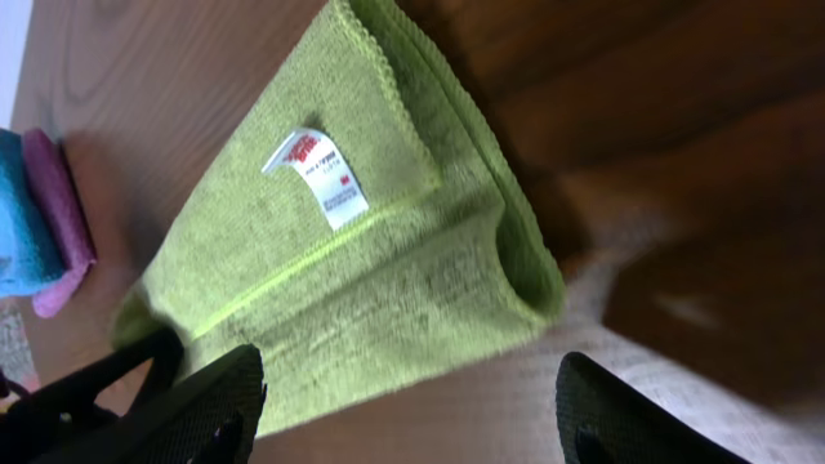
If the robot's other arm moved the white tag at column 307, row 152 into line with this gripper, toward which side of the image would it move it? right
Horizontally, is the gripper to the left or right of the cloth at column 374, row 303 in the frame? right
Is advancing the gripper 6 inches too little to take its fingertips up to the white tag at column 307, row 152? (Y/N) N
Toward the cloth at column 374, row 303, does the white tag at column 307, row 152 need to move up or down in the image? down
